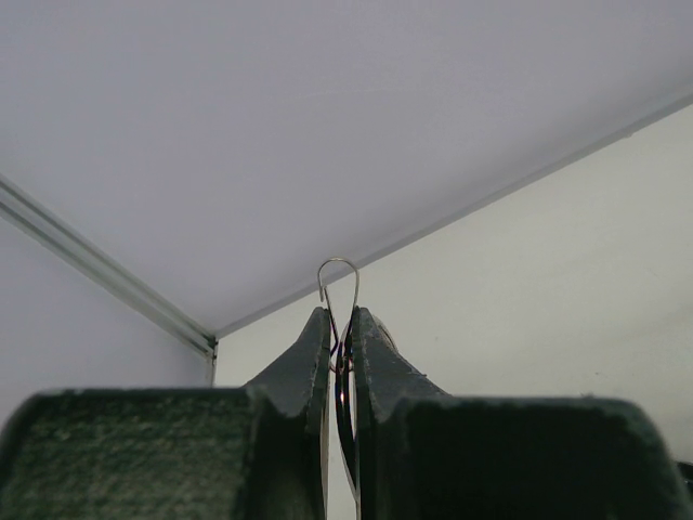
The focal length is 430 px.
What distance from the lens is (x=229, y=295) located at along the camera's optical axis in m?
0.714

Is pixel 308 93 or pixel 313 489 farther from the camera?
pixel 308 93

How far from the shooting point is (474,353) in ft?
1.588

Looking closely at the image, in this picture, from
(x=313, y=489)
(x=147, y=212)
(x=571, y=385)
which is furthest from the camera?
(x=147, y=212)

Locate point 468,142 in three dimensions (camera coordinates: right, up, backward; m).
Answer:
(0.169, 0.169, -0.589)

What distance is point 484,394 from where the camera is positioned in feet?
1.472

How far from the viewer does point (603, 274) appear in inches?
18.43

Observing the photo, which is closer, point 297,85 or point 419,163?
point 297,85

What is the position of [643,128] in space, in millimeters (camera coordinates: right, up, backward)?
(404, 185, -572)

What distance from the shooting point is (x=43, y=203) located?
55.9 centimetres

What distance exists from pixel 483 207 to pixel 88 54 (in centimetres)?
53.0

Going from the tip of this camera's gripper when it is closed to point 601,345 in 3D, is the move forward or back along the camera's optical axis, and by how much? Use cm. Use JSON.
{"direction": "forward", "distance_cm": 27.3}

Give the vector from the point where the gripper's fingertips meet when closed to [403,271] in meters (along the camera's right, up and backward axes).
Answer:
(0.082, 0.008, -0.474)

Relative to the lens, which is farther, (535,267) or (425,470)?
(535,267)

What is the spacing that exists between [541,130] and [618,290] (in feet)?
0.854

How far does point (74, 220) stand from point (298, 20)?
1.322 ft

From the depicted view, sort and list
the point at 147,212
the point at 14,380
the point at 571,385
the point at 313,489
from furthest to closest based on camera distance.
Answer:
the point at 147,212
the point at 14,380
the point at 571,385
the point at 313,489

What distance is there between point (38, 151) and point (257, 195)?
26.8 cm

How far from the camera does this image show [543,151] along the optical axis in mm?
614

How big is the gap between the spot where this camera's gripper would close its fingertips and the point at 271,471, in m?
0.113

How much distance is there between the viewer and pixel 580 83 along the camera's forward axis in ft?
1.820

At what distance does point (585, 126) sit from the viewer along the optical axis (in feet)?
1.959

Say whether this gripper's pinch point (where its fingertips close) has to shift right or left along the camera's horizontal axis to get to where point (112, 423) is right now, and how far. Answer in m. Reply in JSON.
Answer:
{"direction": "left", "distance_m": 0.019}

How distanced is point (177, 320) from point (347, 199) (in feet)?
1.165

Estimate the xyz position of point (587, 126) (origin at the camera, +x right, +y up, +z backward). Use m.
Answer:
(0.342, 0.196, -0.598)

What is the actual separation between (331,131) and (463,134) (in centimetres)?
18.3

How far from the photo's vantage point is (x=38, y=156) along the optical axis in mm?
517
